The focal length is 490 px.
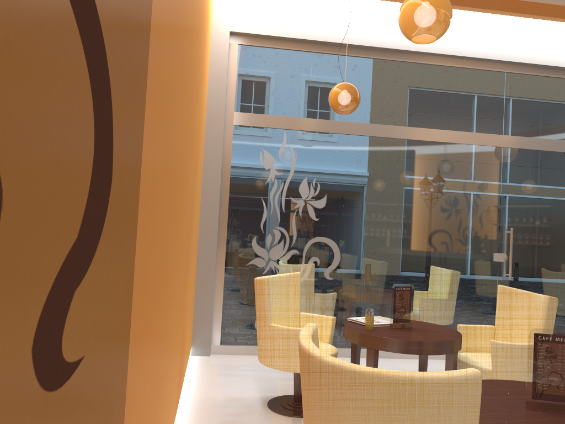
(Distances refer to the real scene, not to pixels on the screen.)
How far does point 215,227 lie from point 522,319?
9.93 feet

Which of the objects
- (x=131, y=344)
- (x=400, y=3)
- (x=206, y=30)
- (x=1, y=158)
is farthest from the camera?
(x=400, y=3)

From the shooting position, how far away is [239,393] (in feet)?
13.4

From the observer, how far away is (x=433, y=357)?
5.58m

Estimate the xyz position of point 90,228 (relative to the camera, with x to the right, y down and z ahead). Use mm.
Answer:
(-306, 27, 781)

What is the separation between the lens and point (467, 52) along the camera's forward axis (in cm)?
567

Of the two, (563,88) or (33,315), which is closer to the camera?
(33,315)

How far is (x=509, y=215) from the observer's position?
577 cm

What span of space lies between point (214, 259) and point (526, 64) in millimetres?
4317

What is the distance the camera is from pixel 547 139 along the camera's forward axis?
585 centimetres

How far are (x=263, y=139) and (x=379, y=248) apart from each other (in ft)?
5.88

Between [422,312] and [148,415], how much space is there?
4435 millimetres

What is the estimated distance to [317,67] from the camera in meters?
5.52

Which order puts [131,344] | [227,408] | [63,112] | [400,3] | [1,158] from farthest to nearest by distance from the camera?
[400,3], [227,408], [131,344], [63,112], [1,158]

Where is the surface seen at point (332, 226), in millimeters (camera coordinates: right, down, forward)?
(566, 158, 5489)

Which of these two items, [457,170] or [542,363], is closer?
[542,363]

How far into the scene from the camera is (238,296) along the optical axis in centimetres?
533

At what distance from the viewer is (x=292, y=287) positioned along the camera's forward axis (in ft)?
13.8

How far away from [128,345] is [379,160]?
4.70 m

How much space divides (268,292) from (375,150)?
2612mm

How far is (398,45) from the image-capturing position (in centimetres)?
556

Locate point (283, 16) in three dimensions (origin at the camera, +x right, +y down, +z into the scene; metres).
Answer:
(0.01, -2.15, 5.40)
